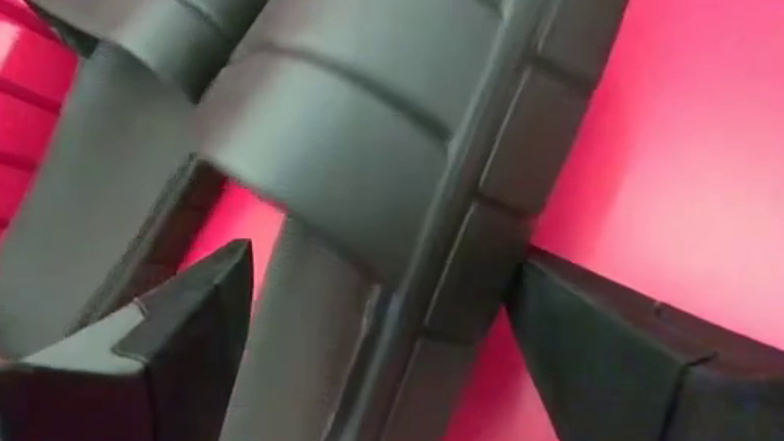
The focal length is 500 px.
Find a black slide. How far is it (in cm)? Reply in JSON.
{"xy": [392, 109], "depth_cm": 8.1}
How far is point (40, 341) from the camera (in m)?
0.194
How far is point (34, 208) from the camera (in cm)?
22.2
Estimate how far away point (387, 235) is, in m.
0.082
